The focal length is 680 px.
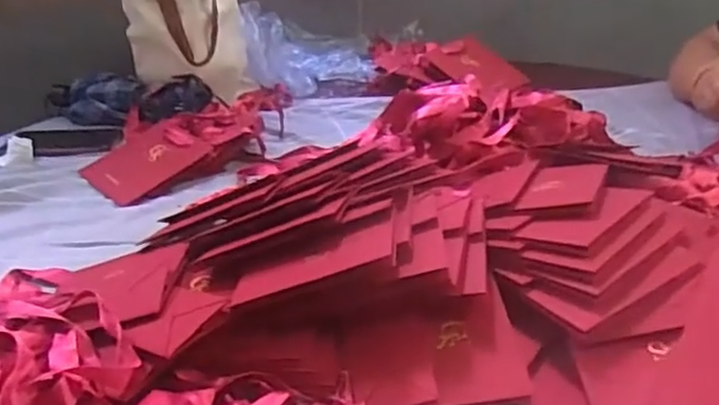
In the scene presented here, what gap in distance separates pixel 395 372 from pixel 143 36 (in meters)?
0.814

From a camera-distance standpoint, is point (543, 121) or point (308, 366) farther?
point (543, 121)

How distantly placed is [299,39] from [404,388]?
3.211ft

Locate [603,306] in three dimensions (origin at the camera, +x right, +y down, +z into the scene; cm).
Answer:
(19.3, 8.3, 53.1)

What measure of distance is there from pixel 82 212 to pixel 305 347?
0.433 m

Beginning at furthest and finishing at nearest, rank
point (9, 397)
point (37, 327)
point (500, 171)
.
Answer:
point (500, 171)
point (37, 327)
point (9, 397)

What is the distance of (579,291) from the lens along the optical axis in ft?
1.787

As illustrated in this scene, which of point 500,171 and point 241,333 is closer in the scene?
point 241,333

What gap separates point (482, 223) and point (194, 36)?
2.157ft

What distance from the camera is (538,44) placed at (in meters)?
1.523

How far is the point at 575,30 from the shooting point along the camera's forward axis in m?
1.514

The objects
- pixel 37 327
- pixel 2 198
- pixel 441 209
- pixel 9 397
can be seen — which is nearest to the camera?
pixel 9 397

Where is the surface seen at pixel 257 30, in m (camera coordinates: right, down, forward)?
(-0.170, -0.284, 1.147)

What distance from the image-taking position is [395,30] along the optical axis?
1405 millimetres

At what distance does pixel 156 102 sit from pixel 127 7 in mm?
172

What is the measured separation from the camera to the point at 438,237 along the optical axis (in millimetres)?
574

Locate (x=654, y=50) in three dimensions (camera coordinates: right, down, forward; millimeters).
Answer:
(654, -334, 1522)

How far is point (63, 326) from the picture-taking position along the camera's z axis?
1.854 ft

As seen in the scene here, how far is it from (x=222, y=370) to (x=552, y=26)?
3.990 feet

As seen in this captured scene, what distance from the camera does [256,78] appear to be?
118.9 centimetres

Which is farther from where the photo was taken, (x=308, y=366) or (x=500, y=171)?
(x=500, y=171)

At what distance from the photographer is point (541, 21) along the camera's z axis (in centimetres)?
150.3

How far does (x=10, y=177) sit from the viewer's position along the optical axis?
3.068 feet
